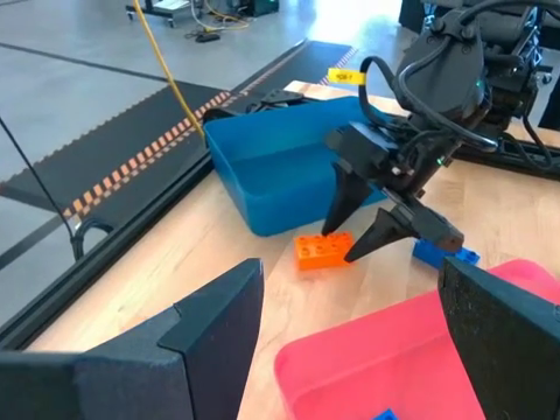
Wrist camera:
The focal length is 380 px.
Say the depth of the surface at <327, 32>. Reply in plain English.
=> The surface at <327, 32> is at a depth of 395.9cm.
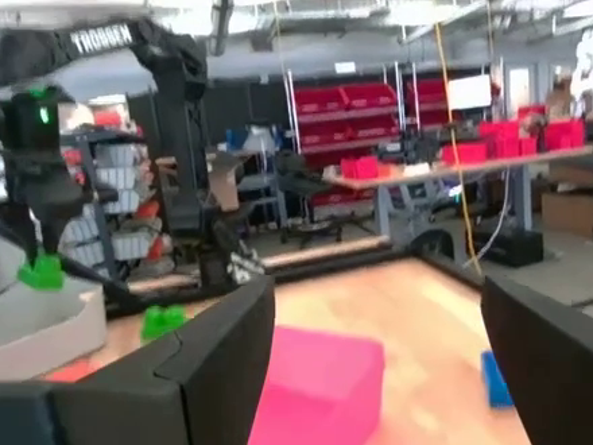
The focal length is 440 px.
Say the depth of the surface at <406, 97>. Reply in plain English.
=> The surface at <406, 97> is at a depth of 439.7cm.
